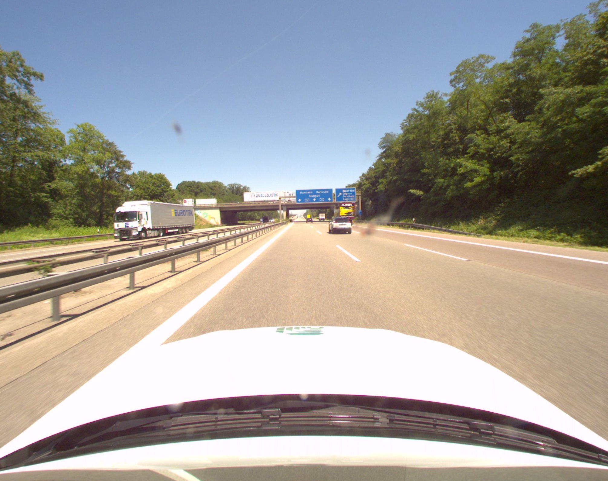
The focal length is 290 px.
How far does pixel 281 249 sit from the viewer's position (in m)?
14.2

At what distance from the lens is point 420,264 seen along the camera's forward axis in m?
9.35

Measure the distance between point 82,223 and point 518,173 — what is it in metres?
59.7

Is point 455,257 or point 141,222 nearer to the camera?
point 455,257

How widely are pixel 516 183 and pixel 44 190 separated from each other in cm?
6078

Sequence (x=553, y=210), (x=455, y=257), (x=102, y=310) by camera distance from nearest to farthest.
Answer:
(x=102, y=310), (x=455, y=257), (x=553, y=210)

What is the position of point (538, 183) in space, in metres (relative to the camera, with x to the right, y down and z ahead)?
(20.01, -4.84, 25.42)

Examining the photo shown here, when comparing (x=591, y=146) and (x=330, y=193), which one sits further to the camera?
(x=330, y=193)

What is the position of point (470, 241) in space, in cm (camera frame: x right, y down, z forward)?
(958, 0, 1738)

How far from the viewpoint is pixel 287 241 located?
19.1 meters

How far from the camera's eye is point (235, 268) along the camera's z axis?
9.13 metres

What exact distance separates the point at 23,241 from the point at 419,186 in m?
50.2

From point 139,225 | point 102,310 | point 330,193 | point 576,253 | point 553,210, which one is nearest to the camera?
point 102,310

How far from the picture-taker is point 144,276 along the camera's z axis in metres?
8.09

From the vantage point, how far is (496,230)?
901 inches

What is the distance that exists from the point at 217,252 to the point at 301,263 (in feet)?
17.5

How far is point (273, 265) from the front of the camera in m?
9.51

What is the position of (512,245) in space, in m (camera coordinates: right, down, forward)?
(10.28, 0.21, 14.88)

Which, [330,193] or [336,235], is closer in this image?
[336,235]

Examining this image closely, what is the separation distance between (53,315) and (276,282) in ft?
13.4

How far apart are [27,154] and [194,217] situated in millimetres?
24157

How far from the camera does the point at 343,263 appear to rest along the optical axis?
9.81 m

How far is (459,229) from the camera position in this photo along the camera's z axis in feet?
91.1
